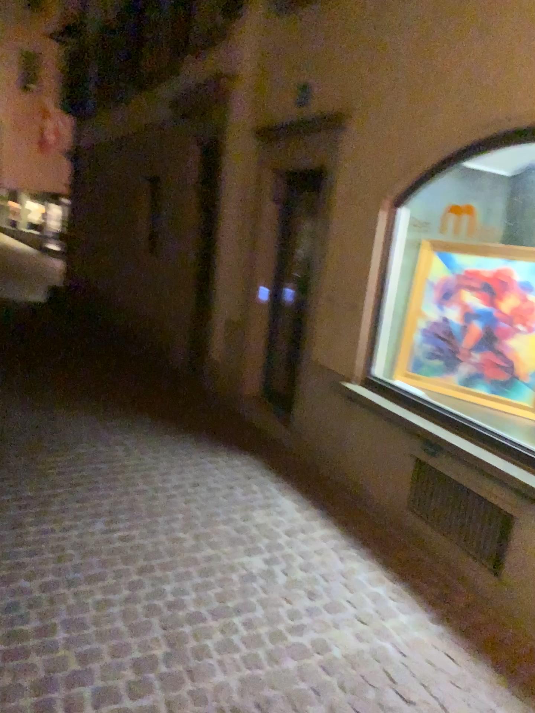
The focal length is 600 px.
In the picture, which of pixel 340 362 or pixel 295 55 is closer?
pixel 340 362

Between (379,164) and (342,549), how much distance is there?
2.23 meters

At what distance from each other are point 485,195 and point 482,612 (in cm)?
241

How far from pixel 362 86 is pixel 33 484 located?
322 cm

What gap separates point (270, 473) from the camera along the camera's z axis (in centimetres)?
404

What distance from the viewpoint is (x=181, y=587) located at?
8.82ft

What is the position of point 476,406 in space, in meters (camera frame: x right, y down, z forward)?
(1.17, 0.32, 3.31)

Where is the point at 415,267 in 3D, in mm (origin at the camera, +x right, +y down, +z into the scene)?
(926, -506, 3717)

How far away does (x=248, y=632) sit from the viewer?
2.42m

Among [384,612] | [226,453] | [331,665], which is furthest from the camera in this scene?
[226,453]

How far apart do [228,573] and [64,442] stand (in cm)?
207

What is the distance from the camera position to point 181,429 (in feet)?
16.1

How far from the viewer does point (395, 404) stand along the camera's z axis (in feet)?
11.3

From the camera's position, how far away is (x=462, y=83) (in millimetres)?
2990

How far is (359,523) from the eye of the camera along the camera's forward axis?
3385 mm

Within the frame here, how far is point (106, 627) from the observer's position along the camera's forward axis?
7.85 feet

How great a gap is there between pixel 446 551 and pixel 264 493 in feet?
3.79

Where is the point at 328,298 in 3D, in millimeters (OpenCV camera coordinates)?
(437, -355, 4188)

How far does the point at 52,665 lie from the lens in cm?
217

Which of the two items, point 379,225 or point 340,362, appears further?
point 340,362

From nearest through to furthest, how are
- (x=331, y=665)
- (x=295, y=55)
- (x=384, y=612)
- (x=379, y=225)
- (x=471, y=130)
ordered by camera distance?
(x=331, y=665)
(x=384, y=612)
(x=471, y=130)
(x=379, y=225)
(x=295, y=55)

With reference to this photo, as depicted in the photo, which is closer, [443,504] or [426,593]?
[426,593]

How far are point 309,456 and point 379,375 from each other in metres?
0.92
